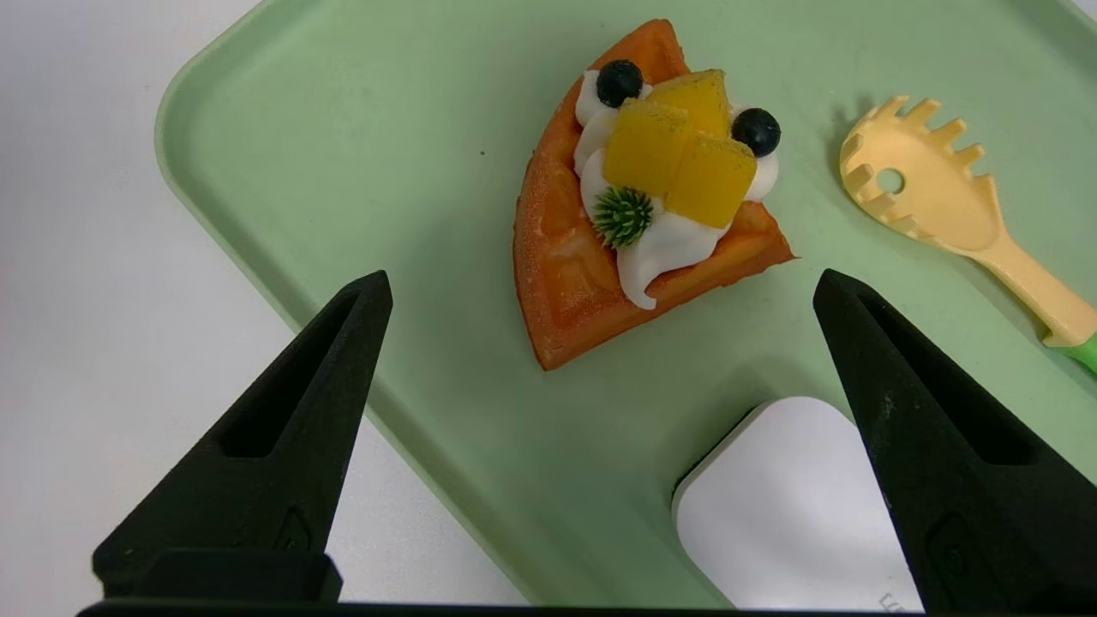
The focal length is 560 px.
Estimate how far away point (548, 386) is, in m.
0.186
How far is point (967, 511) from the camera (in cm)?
7.0
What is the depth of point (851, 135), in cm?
18.5
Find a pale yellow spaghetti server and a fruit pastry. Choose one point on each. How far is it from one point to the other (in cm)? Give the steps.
Pale yellow spaghetti server: at (943, 208), depth ~ 18.1 cm
Fruit pastry: at (645, 225), depth ~ 14.4 cm
Gap across the image ~ 10.5 cm
Depth gap = 18.1 - 14.4 = 3.7 cm
Total distance = sqrt(gap across the image**2 + depth gap**2) = sqrt(10.5**2 + 3.7**2) = 11.1 cm
